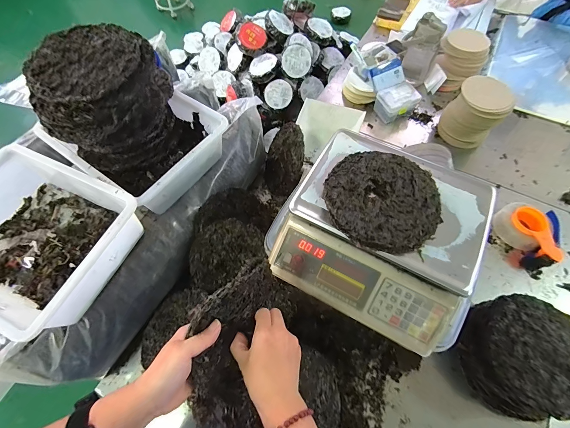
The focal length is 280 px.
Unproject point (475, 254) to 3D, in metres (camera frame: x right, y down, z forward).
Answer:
(0.317, 0.067, 0.469)

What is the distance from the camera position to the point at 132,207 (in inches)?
20.82

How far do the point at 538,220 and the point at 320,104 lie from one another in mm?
661

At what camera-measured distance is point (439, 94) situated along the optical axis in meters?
1.040

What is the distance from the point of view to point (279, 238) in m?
0.546

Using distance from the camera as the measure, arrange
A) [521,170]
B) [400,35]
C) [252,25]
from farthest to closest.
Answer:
1. [252,25]
2. [400,35]
3. [521,170]

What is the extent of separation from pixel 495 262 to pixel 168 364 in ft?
2.672

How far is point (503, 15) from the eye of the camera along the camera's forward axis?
1.250m

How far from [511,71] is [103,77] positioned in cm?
145.2

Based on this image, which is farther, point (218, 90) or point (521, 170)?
point (218, 90)

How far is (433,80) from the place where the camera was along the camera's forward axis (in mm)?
1029

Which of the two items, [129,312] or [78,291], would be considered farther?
[129,312]

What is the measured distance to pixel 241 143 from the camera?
30.87 inches

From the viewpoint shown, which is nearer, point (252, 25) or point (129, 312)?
point (129, 312)

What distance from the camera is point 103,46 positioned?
0.531m

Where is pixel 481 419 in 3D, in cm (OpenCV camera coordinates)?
(41.7, 43.5, 60.0)

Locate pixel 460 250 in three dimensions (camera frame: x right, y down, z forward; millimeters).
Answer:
(290, 60, 468)

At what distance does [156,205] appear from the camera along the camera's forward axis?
23.75 inches

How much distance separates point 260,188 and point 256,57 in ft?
3.214

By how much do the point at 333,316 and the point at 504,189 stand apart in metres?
0.676

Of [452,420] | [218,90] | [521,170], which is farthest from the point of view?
[218,90]

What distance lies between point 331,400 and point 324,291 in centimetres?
22.8

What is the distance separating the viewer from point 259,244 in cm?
68.1
